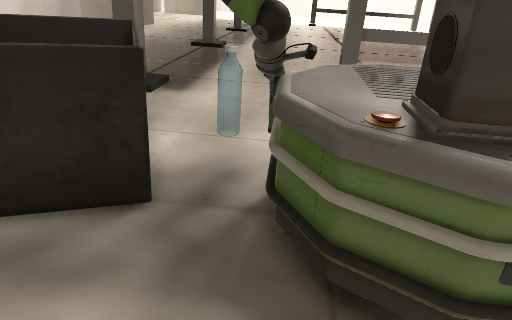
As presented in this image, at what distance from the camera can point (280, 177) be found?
59.5cm

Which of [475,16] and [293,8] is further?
[293,8]

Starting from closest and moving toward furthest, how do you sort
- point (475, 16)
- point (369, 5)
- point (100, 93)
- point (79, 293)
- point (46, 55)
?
1. point (475, 16)
2. point (79, 293)
3. point (46, 55)
4. point (100, 93)
5. point (369, 5)

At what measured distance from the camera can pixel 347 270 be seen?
488 mm

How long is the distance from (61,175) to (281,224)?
40.0 centimetres

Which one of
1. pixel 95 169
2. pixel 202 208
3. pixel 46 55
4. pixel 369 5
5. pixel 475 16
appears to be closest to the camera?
pixel 475 16

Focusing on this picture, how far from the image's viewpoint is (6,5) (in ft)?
11.45

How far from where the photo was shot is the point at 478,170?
0.35 meters

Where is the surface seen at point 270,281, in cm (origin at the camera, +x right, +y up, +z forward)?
(2.2, -18.1, 55.4)

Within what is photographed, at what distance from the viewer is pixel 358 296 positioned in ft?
1.76

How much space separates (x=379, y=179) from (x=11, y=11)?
4.25 m

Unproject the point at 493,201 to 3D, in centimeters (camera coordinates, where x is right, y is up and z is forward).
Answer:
(22.2, -3.9, 34.7)

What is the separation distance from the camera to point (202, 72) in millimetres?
1985

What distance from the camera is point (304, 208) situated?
1.759 ft

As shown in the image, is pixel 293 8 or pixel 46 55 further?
pixel 293 8

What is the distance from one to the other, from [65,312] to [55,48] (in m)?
0.39

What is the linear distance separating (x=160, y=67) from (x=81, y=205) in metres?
1.48

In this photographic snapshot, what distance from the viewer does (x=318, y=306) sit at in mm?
515

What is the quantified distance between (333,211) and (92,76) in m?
0.44

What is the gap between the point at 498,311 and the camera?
0.39 m

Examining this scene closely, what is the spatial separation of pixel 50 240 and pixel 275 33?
527mm

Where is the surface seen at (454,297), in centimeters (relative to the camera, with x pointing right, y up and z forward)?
(21.5, -14.9, 40.2)

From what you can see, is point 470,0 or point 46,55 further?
point 46,55
